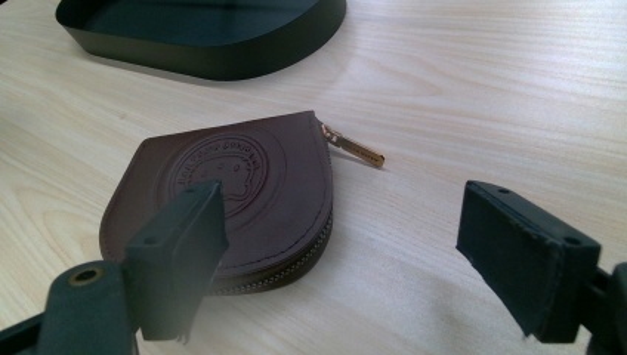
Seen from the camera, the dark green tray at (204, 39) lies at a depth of 27.4 centimetres.
